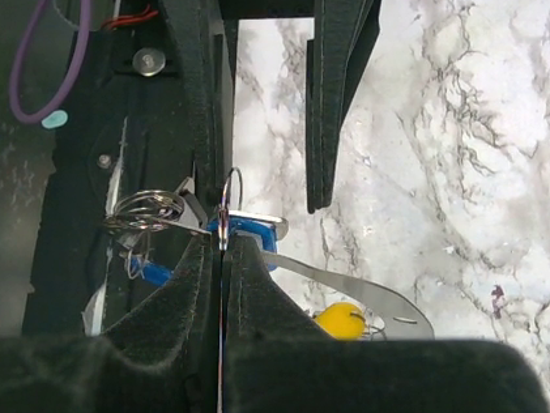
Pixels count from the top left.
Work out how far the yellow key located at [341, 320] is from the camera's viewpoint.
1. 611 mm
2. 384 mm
2. 384 mm
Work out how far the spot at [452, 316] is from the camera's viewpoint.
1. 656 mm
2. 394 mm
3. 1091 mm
2. 394 mm
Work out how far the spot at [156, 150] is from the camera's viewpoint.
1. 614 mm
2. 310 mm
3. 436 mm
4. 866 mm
3. 436 mm
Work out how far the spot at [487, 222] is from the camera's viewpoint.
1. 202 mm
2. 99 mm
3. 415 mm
3. 415 mm
